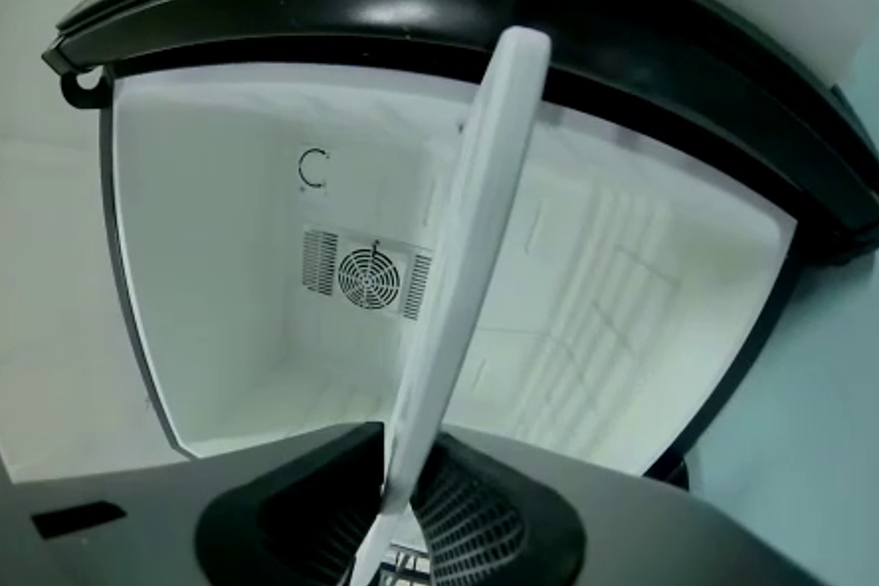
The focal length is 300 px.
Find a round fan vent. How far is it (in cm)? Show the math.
Pixel: (371, 278)
Endpoints: (349, 254), (389, 303)
Size in the image = √((389 − 349)² + (303 − 254)²) = 63 px
Actual size ≈ 7.9 cm
Distance = focal length × actual size ÷ size in the image = 300 × 7.9 ÷ 63 = 37.6 cm
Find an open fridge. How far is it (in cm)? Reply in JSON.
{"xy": [212, 301], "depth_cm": 28.5}
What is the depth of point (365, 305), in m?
0.38
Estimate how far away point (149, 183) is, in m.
0.18
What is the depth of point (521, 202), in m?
0.30
